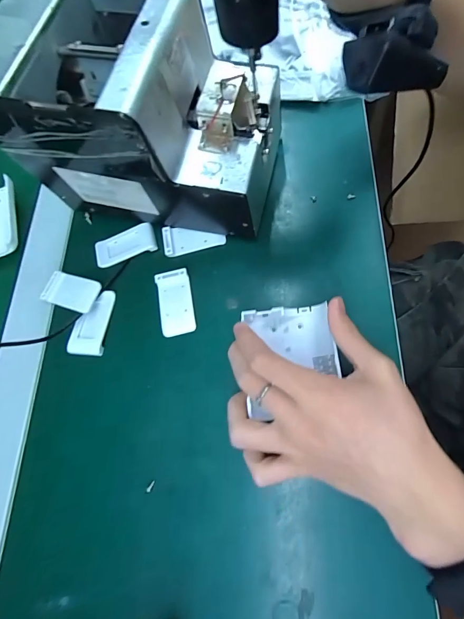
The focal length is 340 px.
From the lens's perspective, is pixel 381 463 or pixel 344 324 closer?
pixel 381 463

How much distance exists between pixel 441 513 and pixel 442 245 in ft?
1.067

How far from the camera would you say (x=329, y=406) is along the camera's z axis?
214 mm

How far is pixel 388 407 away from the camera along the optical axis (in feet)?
0.694

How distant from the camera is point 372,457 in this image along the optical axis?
0.678 ft

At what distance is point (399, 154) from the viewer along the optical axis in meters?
0.361

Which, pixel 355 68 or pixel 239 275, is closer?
pixel 355 68

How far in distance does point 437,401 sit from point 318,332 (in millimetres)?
192

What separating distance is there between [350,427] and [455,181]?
12.77 inches

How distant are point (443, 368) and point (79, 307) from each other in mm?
367

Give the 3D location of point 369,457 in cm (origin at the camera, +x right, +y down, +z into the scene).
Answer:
(8.3, 8.3, 20.8)

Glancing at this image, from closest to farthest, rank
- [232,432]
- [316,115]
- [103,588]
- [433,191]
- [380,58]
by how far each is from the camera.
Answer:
[380,58], [232,432], [103,588], [316,115], [433,191]

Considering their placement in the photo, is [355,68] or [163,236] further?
[163,236]

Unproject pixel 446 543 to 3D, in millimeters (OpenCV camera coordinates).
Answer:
(120, 125, 195)

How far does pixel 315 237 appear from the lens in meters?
0.307

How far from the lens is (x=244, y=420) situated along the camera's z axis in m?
0.246

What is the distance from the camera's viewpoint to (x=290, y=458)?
0.240m

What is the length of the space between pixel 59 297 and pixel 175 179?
15.9 cm

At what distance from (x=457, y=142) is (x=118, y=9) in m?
0.348

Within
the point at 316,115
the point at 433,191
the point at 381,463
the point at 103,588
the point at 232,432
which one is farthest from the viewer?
the point at 433,191

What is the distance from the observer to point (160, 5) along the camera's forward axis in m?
0.198

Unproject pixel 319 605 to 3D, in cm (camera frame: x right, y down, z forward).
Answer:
(6.1, 18.7, 24.6)

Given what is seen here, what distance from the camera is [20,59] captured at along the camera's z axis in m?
0.204
